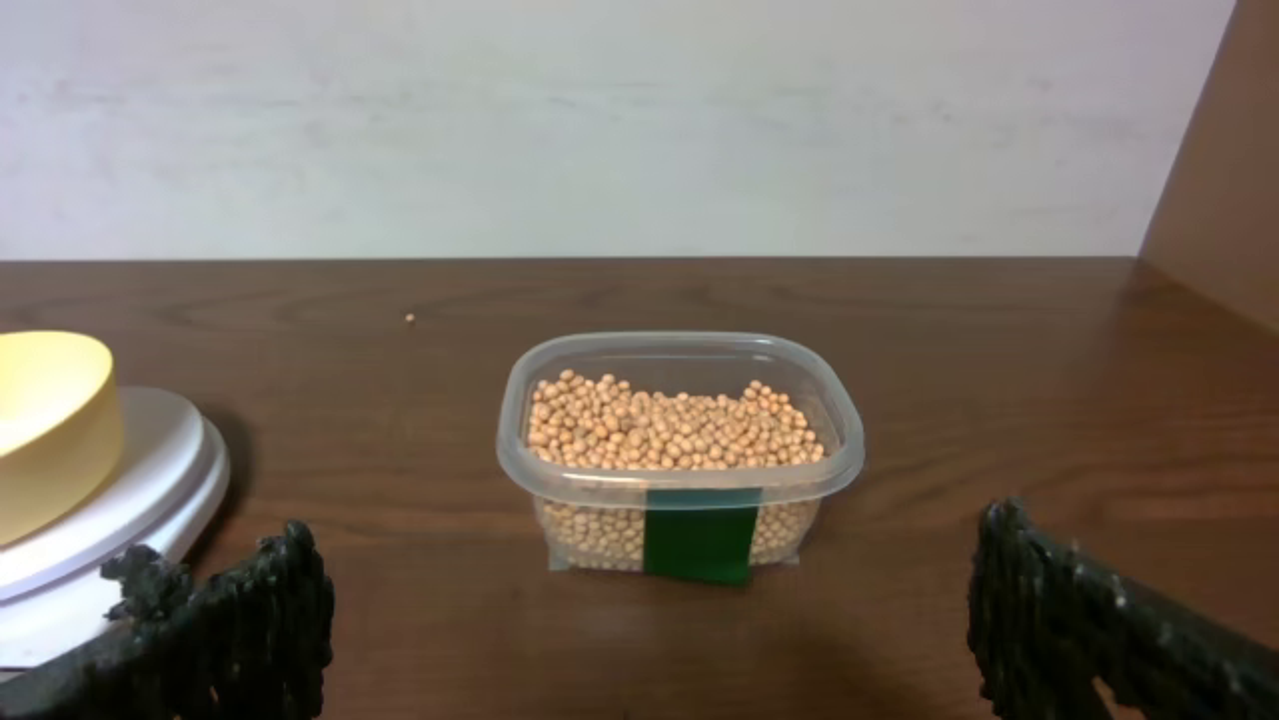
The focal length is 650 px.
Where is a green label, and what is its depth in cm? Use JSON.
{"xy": [694, 539], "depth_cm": 27.6}
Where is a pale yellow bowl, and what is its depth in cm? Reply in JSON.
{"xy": [60, 407], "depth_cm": 27.2}
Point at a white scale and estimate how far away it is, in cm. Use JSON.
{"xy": [152, 503], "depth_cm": 28.7}
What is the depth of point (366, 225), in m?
0.59
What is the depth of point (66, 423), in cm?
25.8
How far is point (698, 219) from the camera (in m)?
0.61
